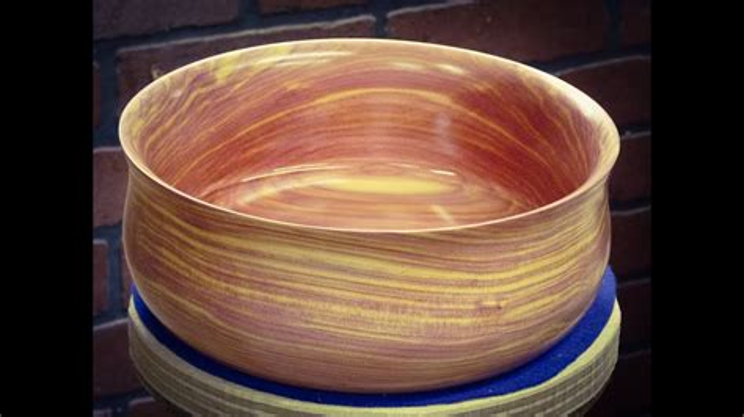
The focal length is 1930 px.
### Report the depth value at the red brick near <203, 47>.
1.41 m

### Give me the depth of point <427, 162>.
1.28 m

### How far is point <424, 93> from the red brick near <203, 47>?
0.22 m

### Check which of point <190, 141> and point <426, 25> is farther from the camera.
Point <426, 25>

### how far is point <427, 162> from point <426, 25> in real life
0.22 m

### Could you estimate how far point <424, 93> is from the camera?
1.27 m

